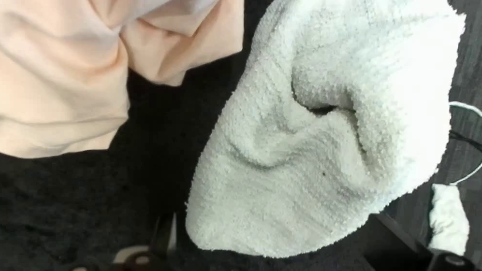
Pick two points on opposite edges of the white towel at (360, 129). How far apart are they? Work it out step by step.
Actual size: about 13.5 cm
Edge pixels: (223, 110), (446, 141)
Size in the image = sqrt((446 - 223)^2 + (141 - 110)^2) = 225 px
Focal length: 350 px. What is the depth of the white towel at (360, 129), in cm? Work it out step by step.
Distance from the camera = focal length * actual size / size in the image = 350 * 13.5 / 225 = 21.0 cm
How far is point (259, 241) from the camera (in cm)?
23.6
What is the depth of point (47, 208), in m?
0.23
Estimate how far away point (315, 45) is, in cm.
22.7
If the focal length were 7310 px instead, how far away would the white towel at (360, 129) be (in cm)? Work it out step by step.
Distance from the camera = focal length * actual size / size in the image = 7310 * 13.5 / 225 = 438.6 cm
